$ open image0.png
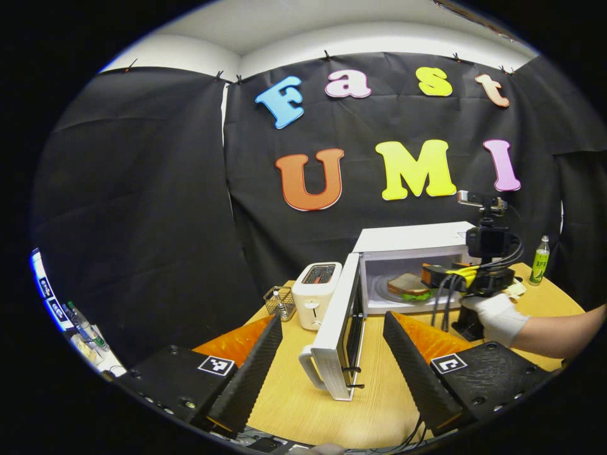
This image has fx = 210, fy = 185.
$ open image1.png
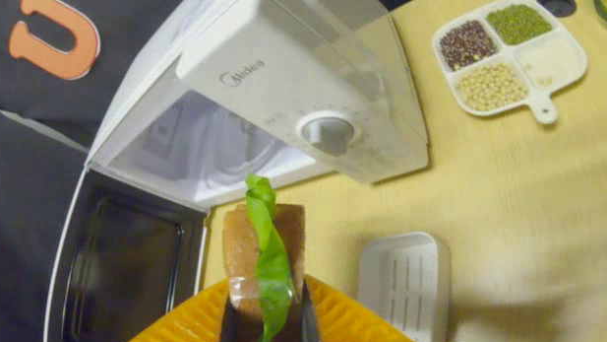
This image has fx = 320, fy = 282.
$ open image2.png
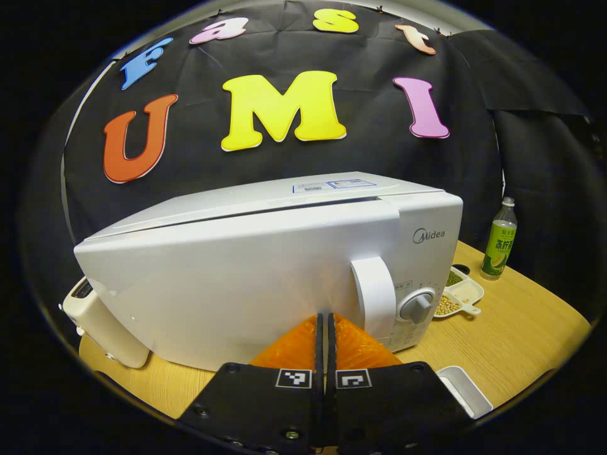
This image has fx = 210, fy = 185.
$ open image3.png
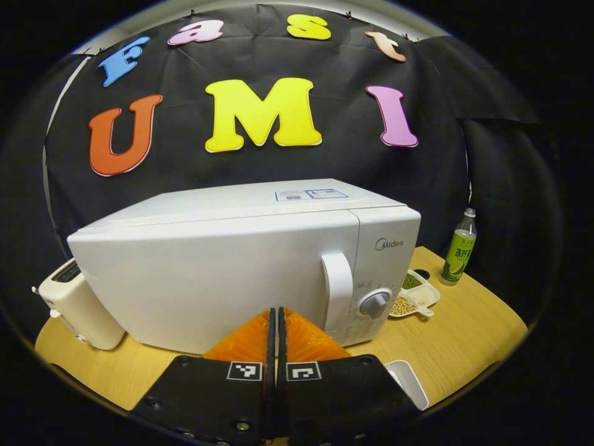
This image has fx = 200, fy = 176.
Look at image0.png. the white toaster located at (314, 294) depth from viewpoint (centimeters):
46.3
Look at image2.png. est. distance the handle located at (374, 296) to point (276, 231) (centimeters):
7.2
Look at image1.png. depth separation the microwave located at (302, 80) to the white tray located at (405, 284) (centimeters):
6.1
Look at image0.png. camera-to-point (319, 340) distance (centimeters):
19.9
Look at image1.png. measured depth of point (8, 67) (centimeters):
65.5
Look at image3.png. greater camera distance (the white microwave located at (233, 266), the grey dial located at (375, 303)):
grey dial
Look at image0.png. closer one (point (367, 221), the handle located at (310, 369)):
handle located at (310, 369)
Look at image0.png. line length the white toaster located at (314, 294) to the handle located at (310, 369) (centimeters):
25.2
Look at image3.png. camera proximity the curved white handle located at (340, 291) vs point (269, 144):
curved white handle located at (340, 291)
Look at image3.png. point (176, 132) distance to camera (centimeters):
42.5
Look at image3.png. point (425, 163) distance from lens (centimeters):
60.1
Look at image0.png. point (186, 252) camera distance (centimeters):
71.9
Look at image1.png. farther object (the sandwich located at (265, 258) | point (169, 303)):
point (169, 303)
